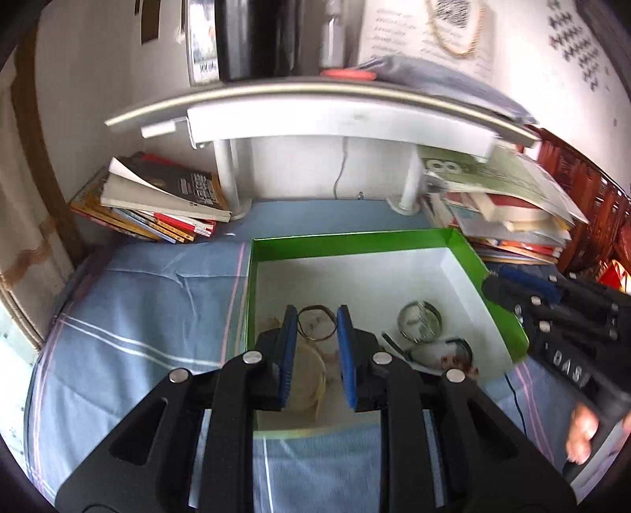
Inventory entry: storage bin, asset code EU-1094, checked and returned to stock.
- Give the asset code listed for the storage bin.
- EU-1094
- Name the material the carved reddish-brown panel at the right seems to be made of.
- Wood
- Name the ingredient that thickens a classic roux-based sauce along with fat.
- Flour
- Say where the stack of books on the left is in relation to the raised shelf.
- The stack of books is next to the shelf's left leg.
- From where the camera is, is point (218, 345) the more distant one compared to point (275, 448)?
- yes
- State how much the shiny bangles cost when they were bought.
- Can't tell from the photo
